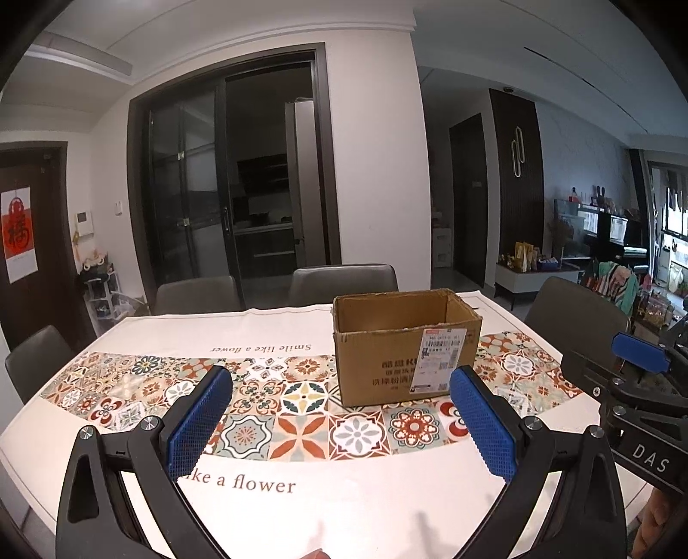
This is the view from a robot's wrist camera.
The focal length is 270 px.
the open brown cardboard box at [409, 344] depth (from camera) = 37.3 centimeters.
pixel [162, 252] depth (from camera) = 168.5 centimeters.
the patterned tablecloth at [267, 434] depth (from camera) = 36.6 centimeters.
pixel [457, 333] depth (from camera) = 37.0 centimeters.
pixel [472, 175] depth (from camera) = 270.6 centimeters.
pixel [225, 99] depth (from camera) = 132.8 centimeters.
